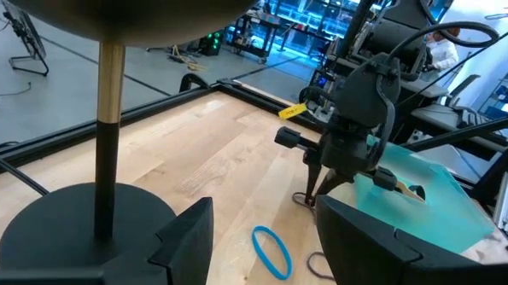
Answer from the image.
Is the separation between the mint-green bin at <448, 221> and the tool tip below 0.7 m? yes
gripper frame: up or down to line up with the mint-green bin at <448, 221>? down
